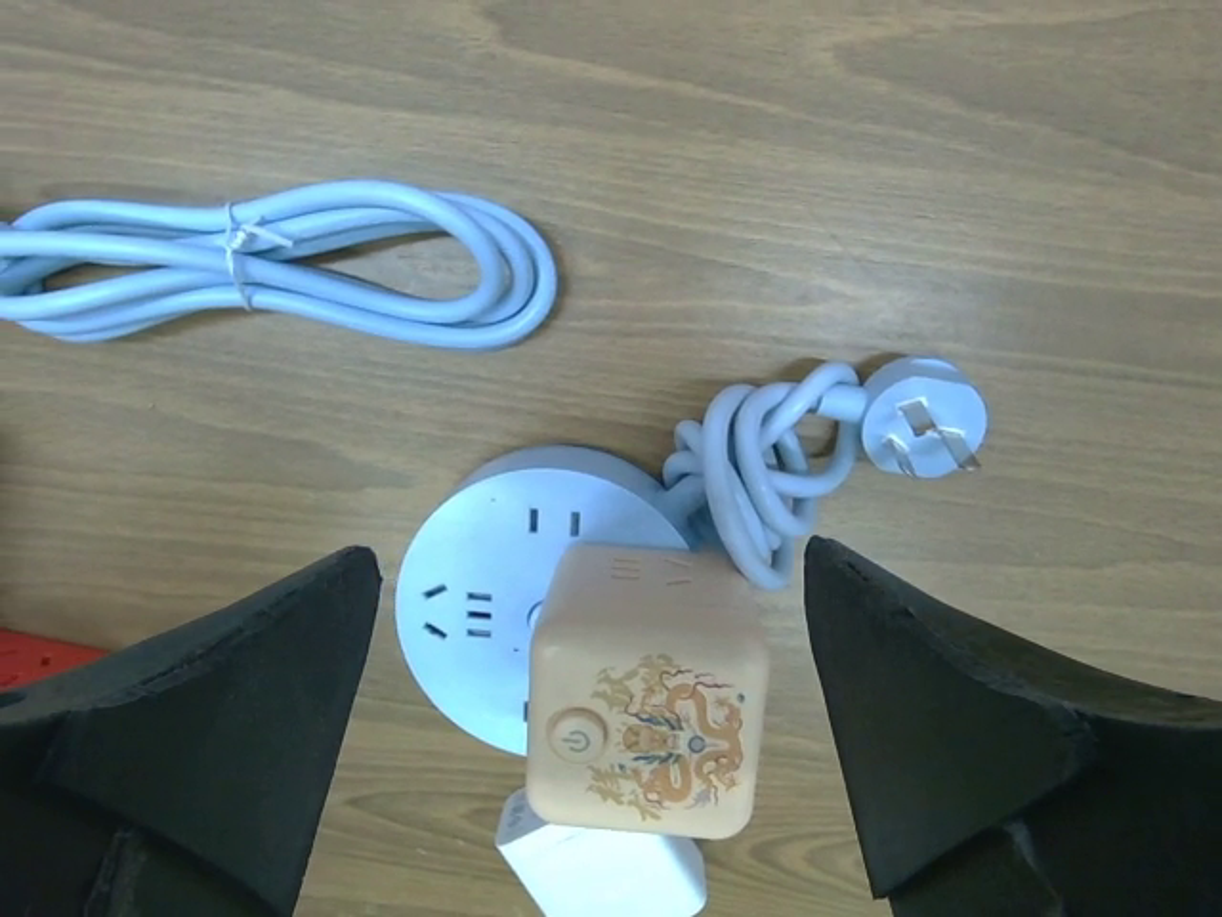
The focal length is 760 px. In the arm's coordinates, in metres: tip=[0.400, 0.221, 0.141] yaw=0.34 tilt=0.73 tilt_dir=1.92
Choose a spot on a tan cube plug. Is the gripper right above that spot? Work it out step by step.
Tan cube plug: at (646, 648)
Where the gripper would land: (600, 492)
Gap right in the image: about 0.012 m
Gap up in the image: about -0.026 m
Image right, in the arm's axes = (cos(yaw), sin(yaw)) = (cos(0.34), sin(0.34)) = (0.943, 0.333)
Image up, in the arm's axes = (-sin(yaw), cos(yaw)) = (-0.333, 0.943)
Move = gap right * image right + gap up * image up = 0.012 * (0.943, 0.333) + (-0.026) * (-0.333, 0.943) = (0.020, -0.021) m
Goal = tip + move = (0.400, 0.221) + (0.020, -0.021) = (0.420, 0.200) m
Distance to move = sqrt(0.020^2 + (-0.021)^2) = 0.029 m
Lined up (within 0.02 m)? 0.029 >= 0.02, so no
